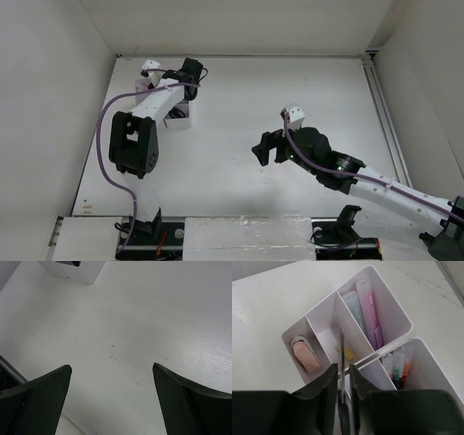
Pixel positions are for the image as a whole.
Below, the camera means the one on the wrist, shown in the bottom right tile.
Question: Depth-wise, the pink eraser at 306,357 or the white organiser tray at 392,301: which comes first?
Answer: the white organiser tray

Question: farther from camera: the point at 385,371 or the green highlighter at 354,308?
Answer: the green highlighter at 354,308

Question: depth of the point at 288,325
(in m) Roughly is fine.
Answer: approximately 0.28m

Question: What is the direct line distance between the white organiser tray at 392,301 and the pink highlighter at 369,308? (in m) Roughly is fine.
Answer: approximately 0.04m

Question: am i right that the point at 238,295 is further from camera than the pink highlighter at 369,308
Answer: yes

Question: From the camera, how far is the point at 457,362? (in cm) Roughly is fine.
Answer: approximately 29cm

